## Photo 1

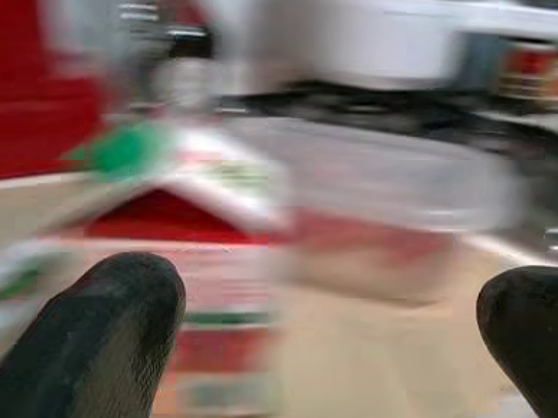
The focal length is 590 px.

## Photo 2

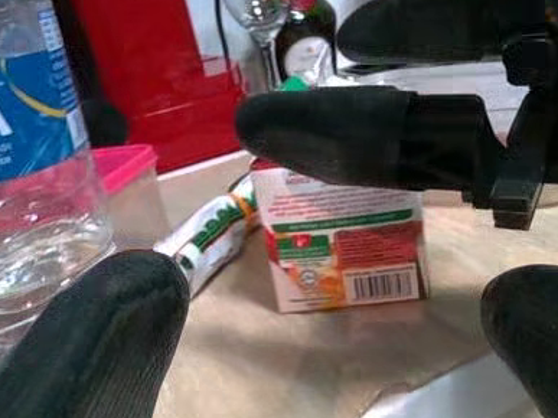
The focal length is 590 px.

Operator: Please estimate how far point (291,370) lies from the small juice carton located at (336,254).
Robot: about 2.0 in
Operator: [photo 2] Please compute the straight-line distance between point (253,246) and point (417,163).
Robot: about 7.5 in
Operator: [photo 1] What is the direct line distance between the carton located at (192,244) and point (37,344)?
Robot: about 4.6 in
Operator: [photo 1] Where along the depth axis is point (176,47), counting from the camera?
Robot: about 22.2 in
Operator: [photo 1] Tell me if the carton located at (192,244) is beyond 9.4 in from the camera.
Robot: nope
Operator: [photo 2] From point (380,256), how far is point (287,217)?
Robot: about 1.6 in
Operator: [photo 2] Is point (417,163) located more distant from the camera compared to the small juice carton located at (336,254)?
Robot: nope
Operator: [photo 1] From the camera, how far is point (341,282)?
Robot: about 11.4 in
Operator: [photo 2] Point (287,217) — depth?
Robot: about 9.5 in
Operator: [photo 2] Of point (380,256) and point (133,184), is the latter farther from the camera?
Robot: yep
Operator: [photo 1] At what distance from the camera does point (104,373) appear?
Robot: about 2.7 in
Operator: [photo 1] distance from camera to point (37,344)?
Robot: about 2.6 in
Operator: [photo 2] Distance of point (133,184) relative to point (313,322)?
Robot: about 4.6 in
